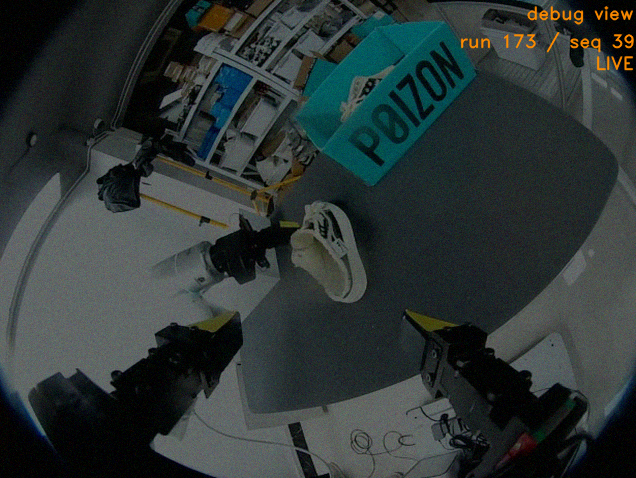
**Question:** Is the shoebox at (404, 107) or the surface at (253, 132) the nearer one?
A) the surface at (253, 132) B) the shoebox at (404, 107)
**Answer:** B)

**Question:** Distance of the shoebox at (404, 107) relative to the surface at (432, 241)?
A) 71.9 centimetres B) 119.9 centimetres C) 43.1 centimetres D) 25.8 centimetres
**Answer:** D)

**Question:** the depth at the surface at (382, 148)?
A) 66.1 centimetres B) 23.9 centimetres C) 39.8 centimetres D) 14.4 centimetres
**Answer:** C)

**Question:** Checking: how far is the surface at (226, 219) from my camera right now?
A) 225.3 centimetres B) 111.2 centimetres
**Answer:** A)

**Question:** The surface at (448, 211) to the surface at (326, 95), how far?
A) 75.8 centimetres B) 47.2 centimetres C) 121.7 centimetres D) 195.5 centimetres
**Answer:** B)

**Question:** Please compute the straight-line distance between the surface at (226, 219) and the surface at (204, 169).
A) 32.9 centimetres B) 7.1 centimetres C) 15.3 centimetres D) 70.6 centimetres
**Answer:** D)

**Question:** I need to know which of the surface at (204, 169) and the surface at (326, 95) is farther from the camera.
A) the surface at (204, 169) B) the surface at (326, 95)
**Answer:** A)

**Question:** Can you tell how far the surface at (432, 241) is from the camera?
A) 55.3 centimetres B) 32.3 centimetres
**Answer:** B)

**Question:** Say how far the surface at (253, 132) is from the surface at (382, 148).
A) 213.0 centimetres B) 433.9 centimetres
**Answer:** A)

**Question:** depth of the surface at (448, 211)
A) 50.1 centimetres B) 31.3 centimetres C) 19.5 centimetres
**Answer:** B)

